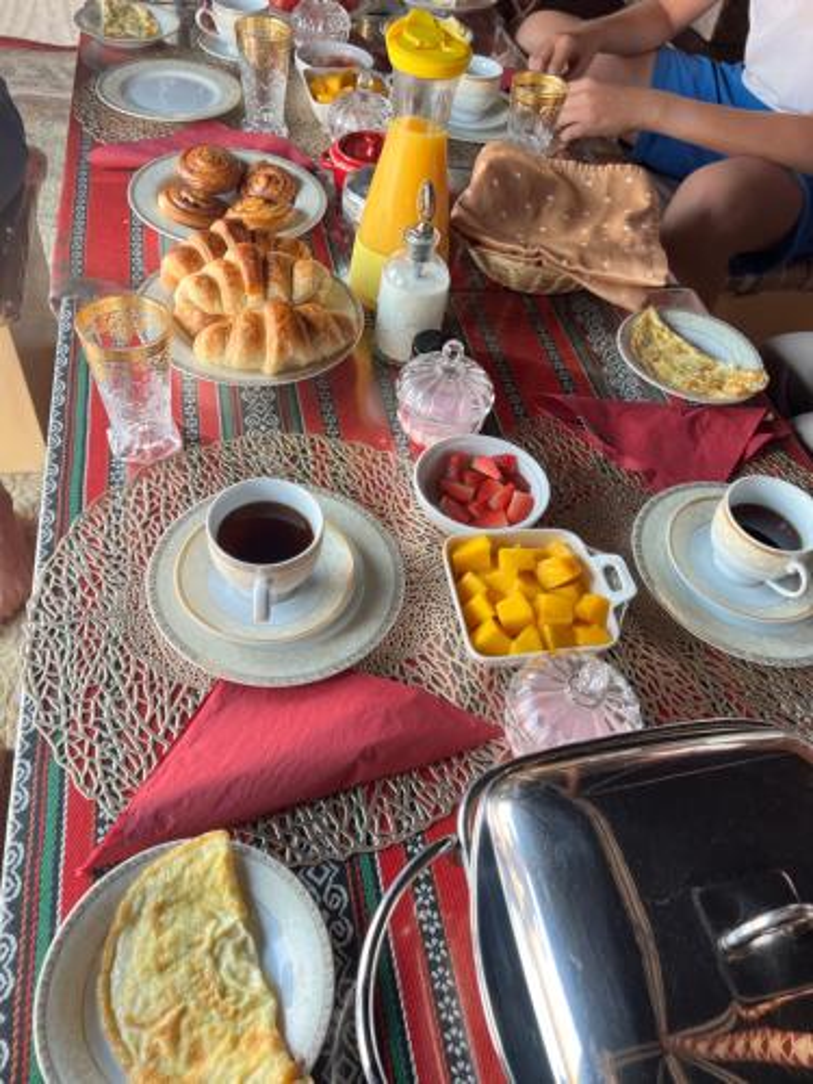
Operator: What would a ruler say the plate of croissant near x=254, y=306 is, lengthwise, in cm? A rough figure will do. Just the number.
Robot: 20
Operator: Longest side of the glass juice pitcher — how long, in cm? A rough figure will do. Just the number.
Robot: 28
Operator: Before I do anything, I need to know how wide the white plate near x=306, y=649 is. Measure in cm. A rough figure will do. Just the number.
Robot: 19
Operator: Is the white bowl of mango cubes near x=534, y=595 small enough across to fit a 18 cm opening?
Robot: Yep.
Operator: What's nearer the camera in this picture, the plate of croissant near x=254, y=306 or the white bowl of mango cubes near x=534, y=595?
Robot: white bowl of mango cubes
